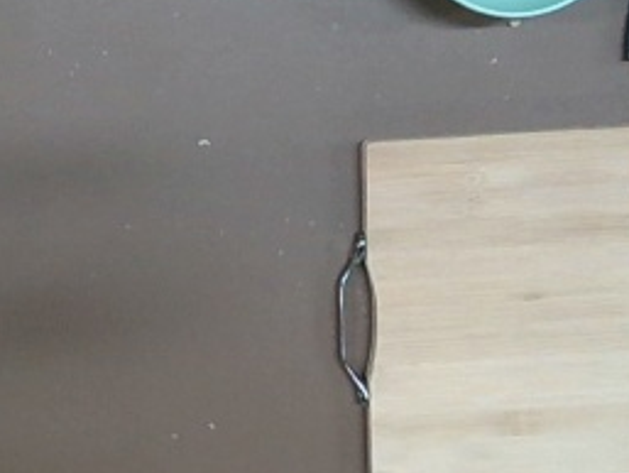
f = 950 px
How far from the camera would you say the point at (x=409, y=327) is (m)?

0.637 m, roughly.

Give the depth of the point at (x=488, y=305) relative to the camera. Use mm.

Roughly 640 mm from the viewpoint.

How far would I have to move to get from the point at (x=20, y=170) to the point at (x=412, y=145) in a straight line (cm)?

Approximately 25.0 cm.

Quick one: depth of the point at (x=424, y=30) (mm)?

Close to 606 mm.

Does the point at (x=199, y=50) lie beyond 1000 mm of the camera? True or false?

false

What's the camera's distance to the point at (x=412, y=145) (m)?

The camera is 0.612 m from the point at (x=412, y=145).

